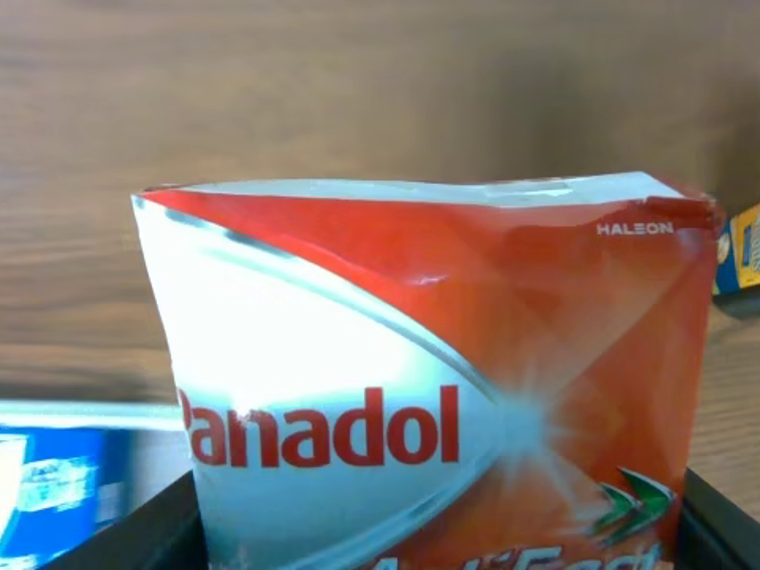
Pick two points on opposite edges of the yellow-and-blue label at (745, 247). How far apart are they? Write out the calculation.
Actual size ≈ 3.5 cm
Endpoints: (742, 288), (749, 209)
Apparent size = √((749 - 742)² + (288 - 209)²) = 79 px
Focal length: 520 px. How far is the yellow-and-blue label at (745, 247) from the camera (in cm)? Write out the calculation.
Depth = focal length × actual size / apparent size = 520 × 3.5 / 79 = 23.0 cm
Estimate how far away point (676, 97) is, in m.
0.282
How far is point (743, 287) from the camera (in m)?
0.225
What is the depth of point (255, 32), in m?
0.303
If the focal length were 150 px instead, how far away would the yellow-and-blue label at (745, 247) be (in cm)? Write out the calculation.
Depth = focal length × actual size / apparent size = 150 × 3.5 / 79 = 6.6 cm
